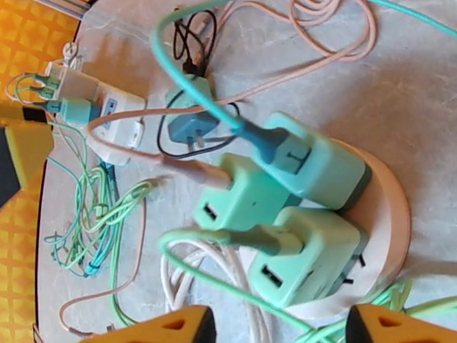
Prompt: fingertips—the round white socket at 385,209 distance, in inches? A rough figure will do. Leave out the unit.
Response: 4

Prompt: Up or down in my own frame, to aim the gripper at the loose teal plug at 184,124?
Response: down

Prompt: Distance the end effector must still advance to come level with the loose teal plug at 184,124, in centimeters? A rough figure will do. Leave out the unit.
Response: 20

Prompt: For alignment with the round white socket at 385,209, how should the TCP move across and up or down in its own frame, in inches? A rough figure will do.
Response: right 2, down 1

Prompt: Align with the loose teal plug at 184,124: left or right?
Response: left

